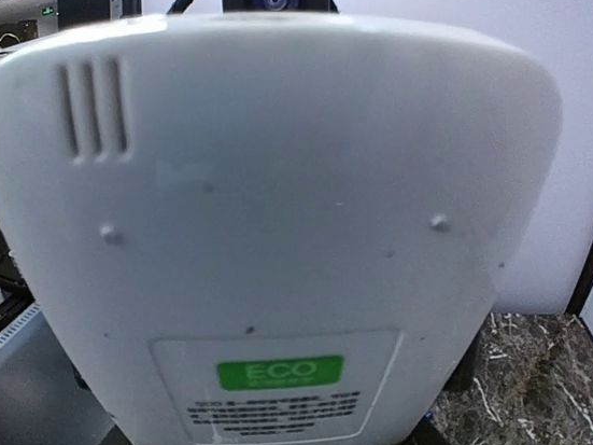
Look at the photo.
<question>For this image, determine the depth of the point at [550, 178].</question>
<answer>roughly 61.3 cm</answer>
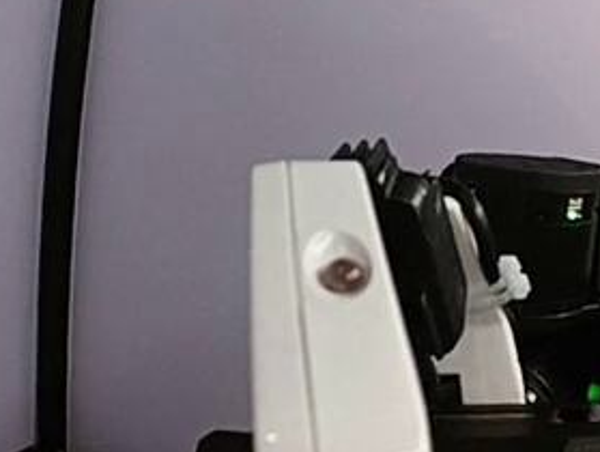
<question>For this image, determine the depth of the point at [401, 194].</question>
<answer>roughly 16.4 cm</answer>
